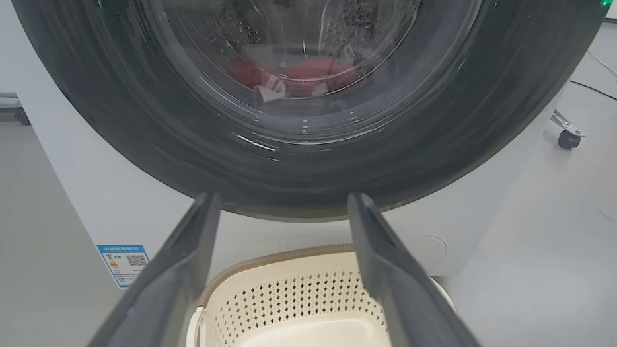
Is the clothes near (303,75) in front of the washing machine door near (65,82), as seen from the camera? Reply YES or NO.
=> NO
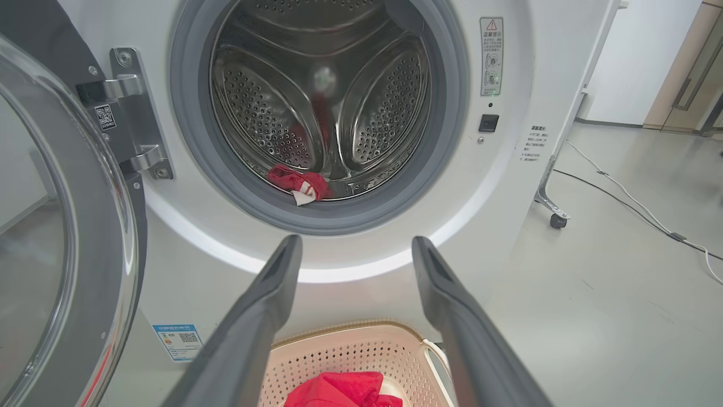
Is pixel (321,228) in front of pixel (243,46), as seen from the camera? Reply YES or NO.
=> YES
